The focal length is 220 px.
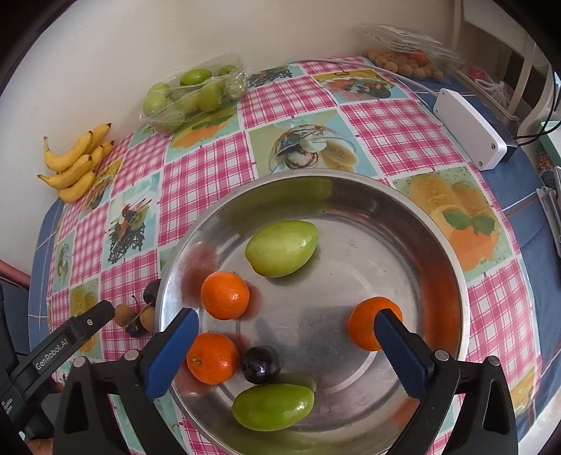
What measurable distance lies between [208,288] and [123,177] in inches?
11.41

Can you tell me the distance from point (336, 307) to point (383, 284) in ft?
0.13

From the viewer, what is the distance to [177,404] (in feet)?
0.38

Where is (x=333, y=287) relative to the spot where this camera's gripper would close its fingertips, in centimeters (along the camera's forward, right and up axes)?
(3.3, 3.7, 0.5)

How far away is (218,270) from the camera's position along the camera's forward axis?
0.592ft

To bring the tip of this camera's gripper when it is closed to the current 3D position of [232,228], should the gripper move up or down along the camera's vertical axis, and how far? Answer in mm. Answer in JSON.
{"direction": "up", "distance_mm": 52}

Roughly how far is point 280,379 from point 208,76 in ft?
1.38

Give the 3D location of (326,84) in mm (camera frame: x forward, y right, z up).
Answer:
(257, 65, 249)

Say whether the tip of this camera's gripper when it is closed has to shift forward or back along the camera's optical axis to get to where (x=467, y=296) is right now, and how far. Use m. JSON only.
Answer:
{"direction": "back", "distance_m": 0.024}

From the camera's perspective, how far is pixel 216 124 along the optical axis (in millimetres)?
261

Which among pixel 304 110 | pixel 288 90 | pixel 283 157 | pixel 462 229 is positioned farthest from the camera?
pixel 288 90

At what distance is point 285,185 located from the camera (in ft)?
0.55

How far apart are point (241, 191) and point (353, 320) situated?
0.13 m

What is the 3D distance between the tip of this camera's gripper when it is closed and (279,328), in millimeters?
40

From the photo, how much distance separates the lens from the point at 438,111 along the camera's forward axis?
195 mm

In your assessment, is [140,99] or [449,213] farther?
[140,99]

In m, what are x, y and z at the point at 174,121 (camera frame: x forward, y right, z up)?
(0.261, -0.171, 0.194)

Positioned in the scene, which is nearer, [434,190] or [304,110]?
[434,190]

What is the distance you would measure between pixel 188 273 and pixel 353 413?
0.18 meters

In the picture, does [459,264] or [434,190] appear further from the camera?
[434,190]

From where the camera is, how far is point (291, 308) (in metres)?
0.16

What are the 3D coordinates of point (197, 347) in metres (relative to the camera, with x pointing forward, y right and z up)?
(0.133, -0.062, -0.072)

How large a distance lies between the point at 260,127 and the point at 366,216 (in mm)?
173

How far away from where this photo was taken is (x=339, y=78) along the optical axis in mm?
260

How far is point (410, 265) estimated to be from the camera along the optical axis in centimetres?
14.9

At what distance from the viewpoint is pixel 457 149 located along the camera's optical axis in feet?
0.59

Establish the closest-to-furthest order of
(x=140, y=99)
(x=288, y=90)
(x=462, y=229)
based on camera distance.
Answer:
(x=462, y=229) < (x=288, y=90) < (x=140, y=99)
